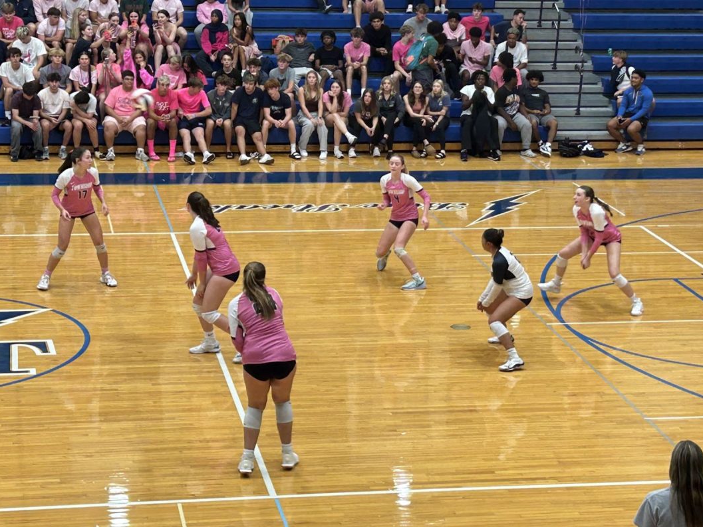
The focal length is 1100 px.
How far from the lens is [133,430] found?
31.7 feet

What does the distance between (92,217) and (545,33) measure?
48.7ft

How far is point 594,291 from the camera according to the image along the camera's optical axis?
14007mm

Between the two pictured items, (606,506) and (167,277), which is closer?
(606,506)

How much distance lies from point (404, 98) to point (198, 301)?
11.5 metres

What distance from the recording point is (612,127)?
22687mm

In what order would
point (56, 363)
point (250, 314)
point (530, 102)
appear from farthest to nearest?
point (530, 102)
point (56, 363)
point (250, 314)

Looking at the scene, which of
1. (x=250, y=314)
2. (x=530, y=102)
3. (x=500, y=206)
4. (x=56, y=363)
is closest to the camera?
(x=250, y=314)

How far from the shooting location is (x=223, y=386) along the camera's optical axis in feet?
35.2

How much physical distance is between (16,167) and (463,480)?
13.1m

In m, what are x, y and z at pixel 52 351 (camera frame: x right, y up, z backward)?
(-3.14, -0.93, -11.45)

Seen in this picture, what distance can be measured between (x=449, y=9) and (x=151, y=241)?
38.6ft

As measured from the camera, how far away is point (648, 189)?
19403 millimetres

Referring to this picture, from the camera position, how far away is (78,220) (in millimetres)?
16698

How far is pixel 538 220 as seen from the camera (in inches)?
677

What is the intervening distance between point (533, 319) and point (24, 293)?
20.0 ft

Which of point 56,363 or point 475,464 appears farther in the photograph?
point 56,363

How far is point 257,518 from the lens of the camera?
323 inches

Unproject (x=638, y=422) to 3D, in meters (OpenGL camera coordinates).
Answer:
(2.64, -1.46, -10.15)

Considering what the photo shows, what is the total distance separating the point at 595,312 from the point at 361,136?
9.69 metres

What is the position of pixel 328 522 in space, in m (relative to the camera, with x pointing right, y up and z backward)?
(-0.17, -1.94, -8.20)

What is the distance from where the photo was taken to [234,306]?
27.4 ft
